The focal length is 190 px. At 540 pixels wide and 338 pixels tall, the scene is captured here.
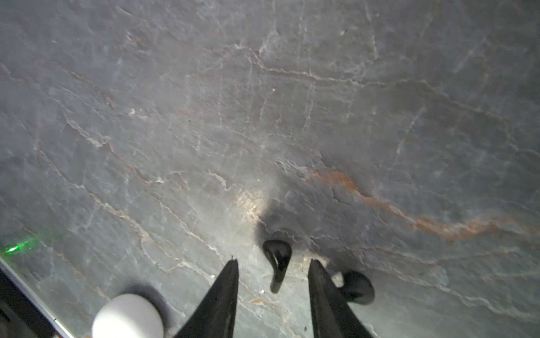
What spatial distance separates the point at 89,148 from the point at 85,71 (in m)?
0.048

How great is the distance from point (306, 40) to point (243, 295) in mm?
142

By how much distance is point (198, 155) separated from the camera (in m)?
0.114

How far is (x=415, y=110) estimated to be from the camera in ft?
0.283

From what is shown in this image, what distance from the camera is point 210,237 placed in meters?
0.120

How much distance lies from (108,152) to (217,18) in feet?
0.357

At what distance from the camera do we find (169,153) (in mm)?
118

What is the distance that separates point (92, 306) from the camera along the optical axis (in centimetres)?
15.6

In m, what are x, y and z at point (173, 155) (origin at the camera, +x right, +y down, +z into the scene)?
(-0.062, -0.004, 0.118)

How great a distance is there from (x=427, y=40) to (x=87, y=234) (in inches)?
9.49

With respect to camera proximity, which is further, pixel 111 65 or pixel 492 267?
pixel 111 65

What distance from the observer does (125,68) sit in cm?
11.7

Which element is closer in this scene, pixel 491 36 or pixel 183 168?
pixel 491 36

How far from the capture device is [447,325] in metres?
0.097

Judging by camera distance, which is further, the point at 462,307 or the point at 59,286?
the point at 59,286

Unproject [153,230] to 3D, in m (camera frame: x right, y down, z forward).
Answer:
(-0.083, 0.044, 0.130)

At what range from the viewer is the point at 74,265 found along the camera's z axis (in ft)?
0.506

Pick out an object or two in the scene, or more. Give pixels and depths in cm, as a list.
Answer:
- table [263, 117]: 10.2 cm
- black earbud [278, 253]: 10.9 cm
